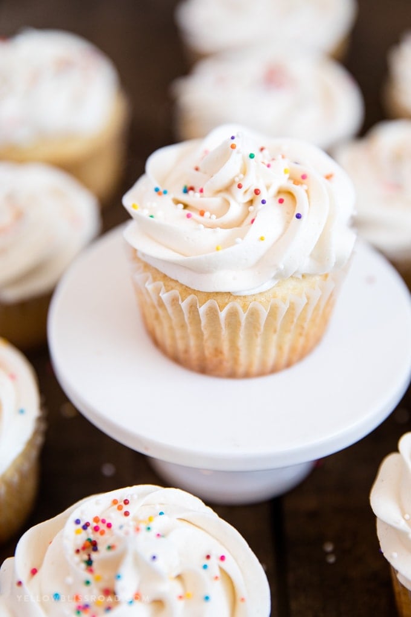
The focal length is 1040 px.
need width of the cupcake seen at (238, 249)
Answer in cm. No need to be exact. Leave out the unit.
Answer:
7
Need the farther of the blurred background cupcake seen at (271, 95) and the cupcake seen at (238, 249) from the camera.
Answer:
blurred background cupcake
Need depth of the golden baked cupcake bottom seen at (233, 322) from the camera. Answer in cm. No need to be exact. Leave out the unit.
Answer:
29
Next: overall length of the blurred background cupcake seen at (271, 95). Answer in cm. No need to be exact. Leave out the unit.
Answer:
8
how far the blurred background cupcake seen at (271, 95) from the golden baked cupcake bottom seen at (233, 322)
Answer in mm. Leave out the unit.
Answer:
184
